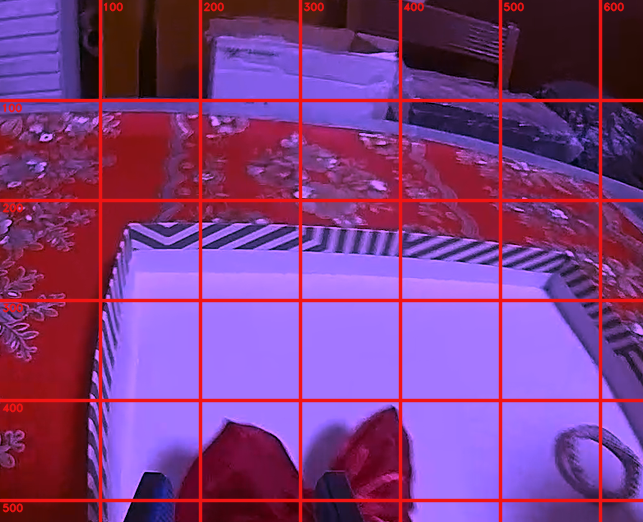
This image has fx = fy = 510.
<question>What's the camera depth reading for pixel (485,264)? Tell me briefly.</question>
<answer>Close to 36.3 centimeters.</answer>
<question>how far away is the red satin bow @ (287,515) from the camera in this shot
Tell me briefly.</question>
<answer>Around 16.6 centimeters.</answer>
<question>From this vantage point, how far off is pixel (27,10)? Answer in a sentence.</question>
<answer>I'd say 85.4 centimeters.</answer>
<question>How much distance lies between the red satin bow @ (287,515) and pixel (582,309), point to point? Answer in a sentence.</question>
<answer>It comes to 28.8 centimeters.</answer>
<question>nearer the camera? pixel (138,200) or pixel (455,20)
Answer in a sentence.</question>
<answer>Pixel (138,200) is nearer the lens.</answer>
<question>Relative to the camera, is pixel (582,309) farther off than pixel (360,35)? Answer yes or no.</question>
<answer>no</answer>
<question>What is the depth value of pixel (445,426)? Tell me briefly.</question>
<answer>Roughly 25.2 centimeters from the viewpoint.</answer>
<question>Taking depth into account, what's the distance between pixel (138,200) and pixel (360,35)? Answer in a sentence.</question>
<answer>It's about 76.5 centimeters.</answer>
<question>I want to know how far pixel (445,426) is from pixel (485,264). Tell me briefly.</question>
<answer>15.0 centimeters</answer>
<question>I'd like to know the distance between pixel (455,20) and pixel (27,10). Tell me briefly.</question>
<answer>Around 87.4 centimeters, point to point.</answer>
